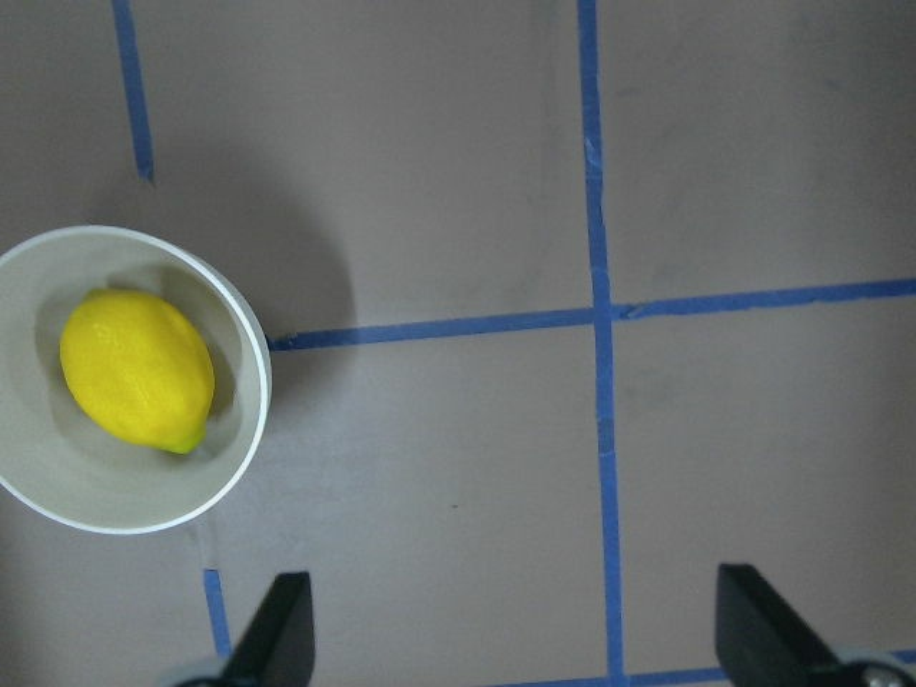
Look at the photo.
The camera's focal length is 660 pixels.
the bowl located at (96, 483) lateral offset from jaws (centimeters; positive means right) ... -20.7
forward TCP travel left to the bowl (centimeters) ... 19.0
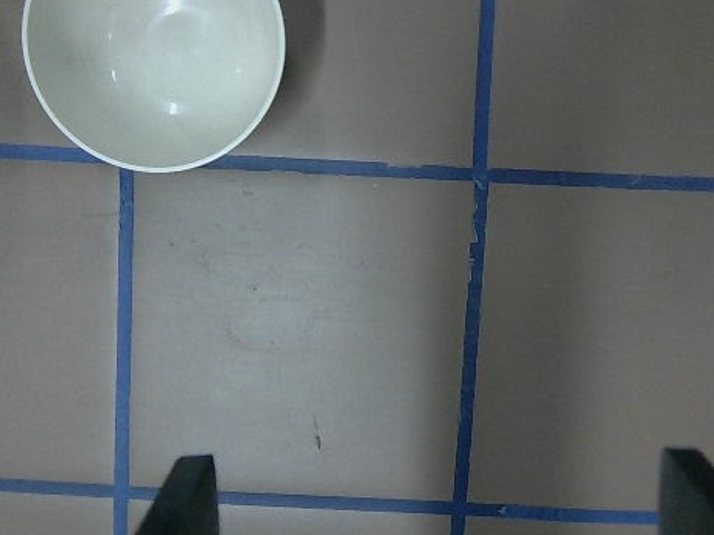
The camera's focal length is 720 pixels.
the bowl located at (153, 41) lateral offset from jaws (centimeters; count right as positive) ... -15.5
forward TCP travel left to the bowl (centimeters) ... 31.2
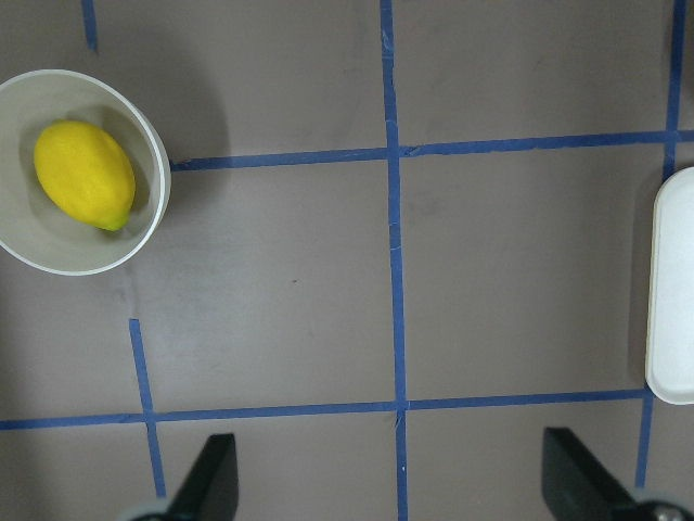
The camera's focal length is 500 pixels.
the bowl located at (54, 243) lateral offset from jaws (centimeters; positive means right) ... -25.6
forward TCP travel left to the bowl (centimeters) ... 25.9
